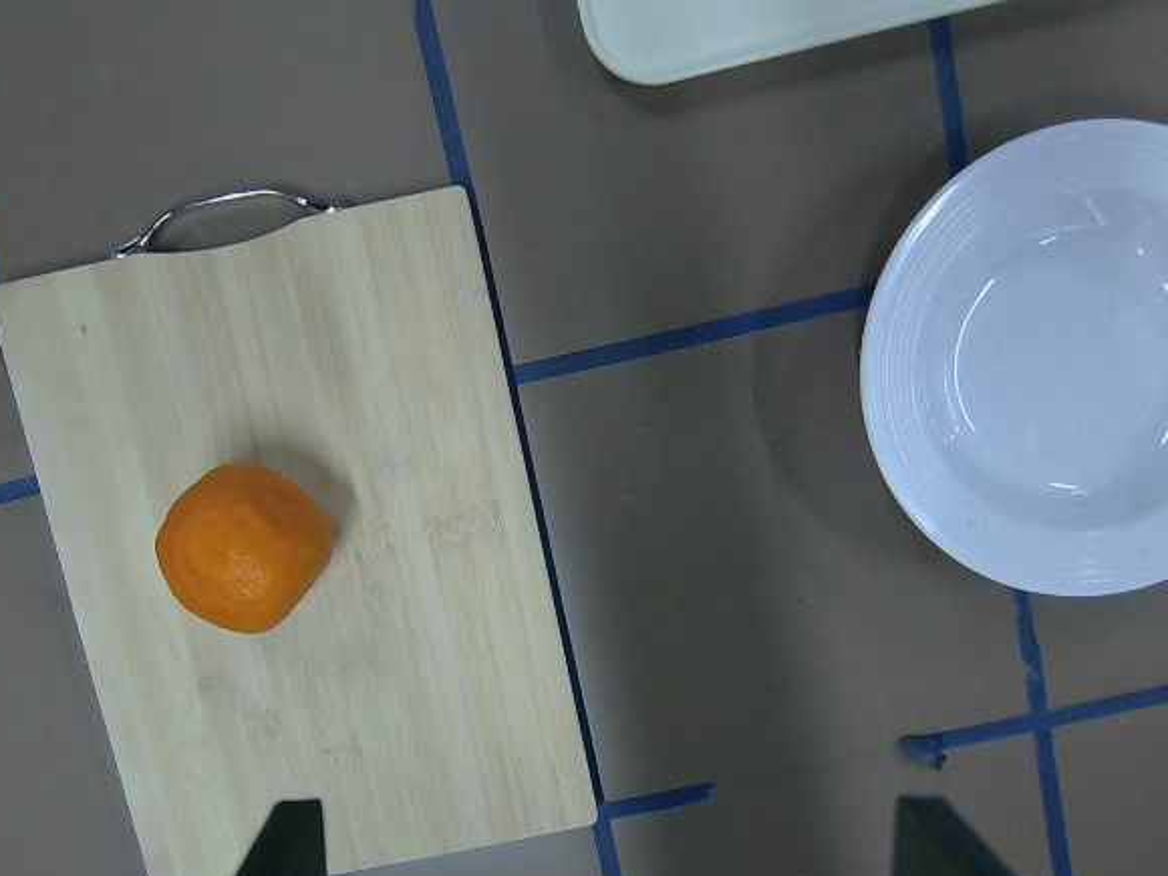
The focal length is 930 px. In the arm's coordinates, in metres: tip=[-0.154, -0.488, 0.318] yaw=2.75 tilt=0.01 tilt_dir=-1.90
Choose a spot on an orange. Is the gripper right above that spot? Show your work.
Orange: pixel (244, 538)
Going straight down, the gripper lands at: (558, 536)
Gap right in the picture ~ -0.140 m
Gap up in the picture ~ 0.012 m
Picture right, in the arm's axes = (cos(yaw), sin(yaw)) = (cos(2.75), sin(2.75)) = (-0.924, 0.382)
Picture up, in the arm's axes = (-sin(yaw), cos(yaw)) = (-0.382, -0.924)
Move = gap right * picture right + gap up * picture up = -0.140 * (-0.924, 0.382) + 0.012 * (-0.382, -0.924) = (0.125, -0.065) m
Goal = tip + move = (-0.154, -0.488) + (0.125, -0.065) = (-0.029, -0.553) m
Length of the move = sqrt(0.125**2 + (-0.065)**2) = 0.141 m
Lined up (within 0.02 m)? 0.141 >= 0.02, so no
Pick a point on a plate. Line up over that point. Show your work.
Plate: pixel (1013, 363)
Going straight down, the gripper lands at: (558, 536)
Gap right in the picture ~ 0.229 m
Gap up in the picture ~ 0.083 m
Picture right, in the arm's axes = (cos(yaw), sin(yaw)) = (cos(2.75), sin(2.75)) = (-0.924, 0.382)
Picture up, in the arm's axes = (-sin(yaw), cos(yaw)) = (-0.382, -0.924)
Move = gap right * picture right + gap up * picture up = 0.229 * (-0.924, 0.382) + 0.083 * (-0.382, -0.924) = (-0.243, 0.011) m
Goal = tip + move = (-0.154, -0.488) + (-0.243, 0.011) = (-0.397, -0.477) m
Length of the move = sqrt((-0.243)**2 + 0.011**2) = 0.243 m
Lined up before the move (within 0.02 m)? 0.243 >= 0.02, so no
